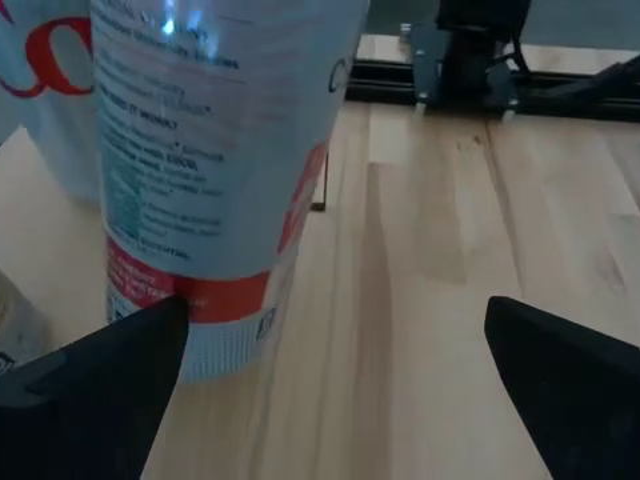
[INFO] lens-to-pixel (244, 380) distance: 17.2 centimeters
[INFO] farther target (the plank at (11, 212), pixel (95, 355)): the plank at (11, 212)
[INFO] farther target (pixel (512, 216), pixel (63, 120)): pixel (512, 216)
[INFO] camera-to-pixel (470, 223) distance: 42.9 centimeters
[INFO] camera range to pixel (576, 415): 7.8 centimeters
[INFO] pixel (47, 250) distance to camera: 21.0 centimeters
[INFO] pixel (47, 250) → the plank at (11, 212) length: 3.9 centimeters
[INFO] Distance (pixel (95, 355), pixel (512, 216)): 43.4 centimeters
